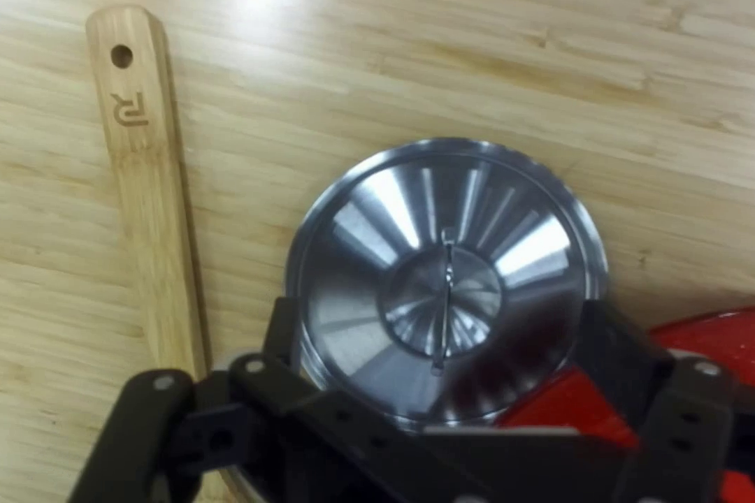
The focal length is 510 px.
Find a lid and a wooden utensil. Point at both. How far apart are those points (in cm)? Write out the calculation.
Lid: at (446, 267), depth ≈ 18.5 cm
Wooden utensil: at (126, 35), depth ≈ 17.4 cm
Difference across the image ≈ 13.6 cm
Depth difference = 18.5 - 17.4 = 1.1 cm
Total distance = √(difference across the image² + depth difference²) = √(13.6² + 1.1²) = 13.6 cm
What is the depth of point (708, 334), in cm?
17.8
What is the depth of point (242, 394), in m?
0.11
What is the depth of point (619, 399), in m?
0.14
